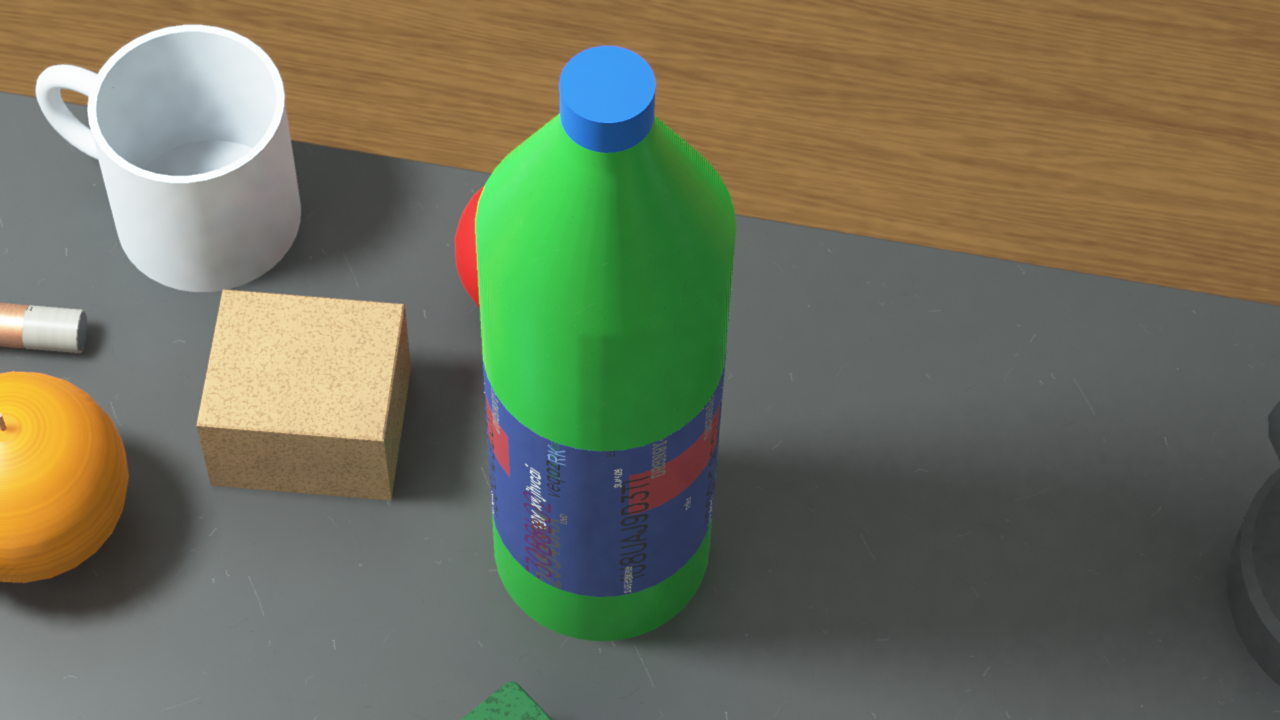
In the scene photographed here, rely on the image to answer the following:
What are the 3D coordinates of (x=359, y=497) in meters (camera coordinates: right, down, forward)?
(-0.115, 0.056, 1.146)

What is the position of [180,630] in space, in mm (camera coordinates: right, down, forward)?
(-184, 108, 1115)

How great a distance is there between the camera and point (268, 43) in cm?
239.8

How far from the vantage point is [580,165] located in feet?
2.910

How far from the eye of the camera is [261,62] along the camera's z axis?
116.3cm

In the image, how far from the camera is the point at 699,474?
40.80 inches

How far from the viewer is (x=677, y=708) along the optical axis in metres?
1.102

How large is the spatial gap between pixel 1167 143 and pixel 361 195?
4.176 feet

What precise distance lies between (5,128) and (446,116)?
1131mm

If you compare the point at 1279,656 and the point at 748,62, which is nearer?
the point at 1279,656

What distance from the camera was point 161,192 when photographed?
1.135 meters

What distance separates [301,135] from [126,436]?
1.210 metres

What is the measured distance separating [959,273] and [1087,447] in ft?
0.324

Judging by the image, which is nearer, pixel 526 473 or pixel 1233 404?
pixel 526 473

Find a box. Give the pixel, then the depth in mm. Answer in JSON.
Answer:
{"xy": [305, 395], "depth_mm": 1114}

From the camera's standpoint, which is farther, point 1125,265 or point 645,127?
point 1125,265

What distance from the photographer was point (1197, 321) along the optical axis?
1.199 metres

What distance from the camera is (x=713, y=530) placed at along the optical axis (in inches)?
44.99
